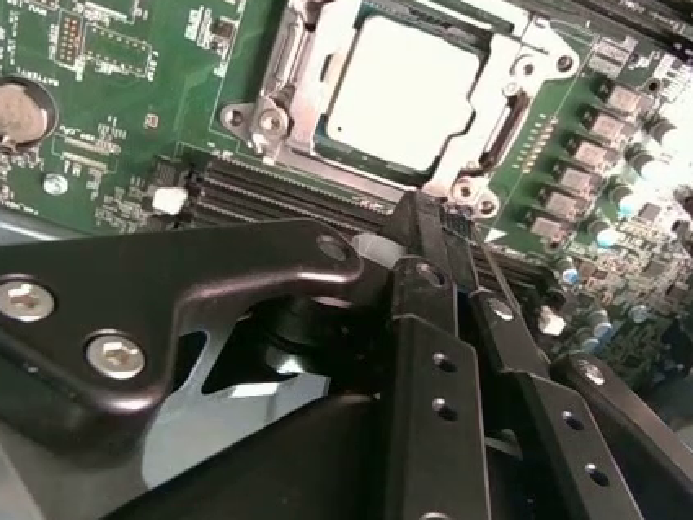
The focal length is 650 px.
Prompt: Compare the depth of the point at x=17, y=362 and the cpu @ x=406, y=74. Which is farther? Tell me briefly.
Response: It would be the cpu @ x=406, y=74.

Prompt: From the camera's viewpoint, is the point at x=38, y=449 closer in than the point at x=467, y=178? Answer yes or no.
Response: Yes.

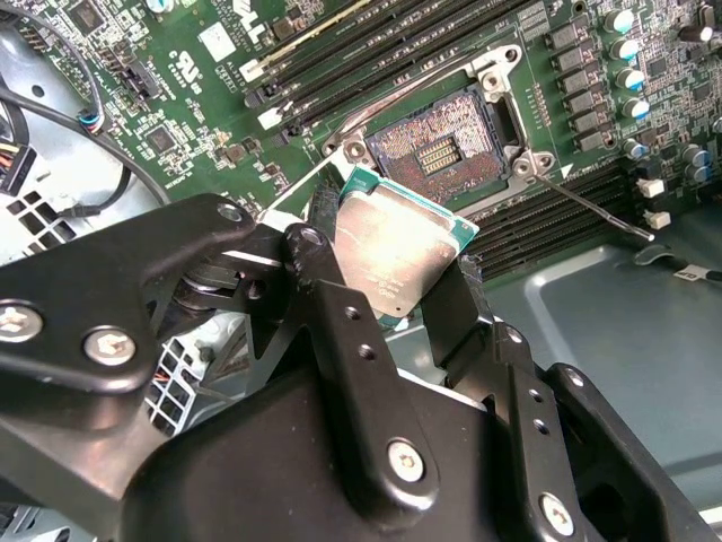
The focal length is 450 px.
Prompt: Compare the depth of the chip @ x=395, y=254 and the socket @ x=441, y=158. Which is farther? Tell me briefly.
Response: It would be the socket.

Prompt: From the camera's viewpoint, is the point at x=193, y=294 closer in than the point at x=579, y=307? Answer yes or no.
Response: Yes.

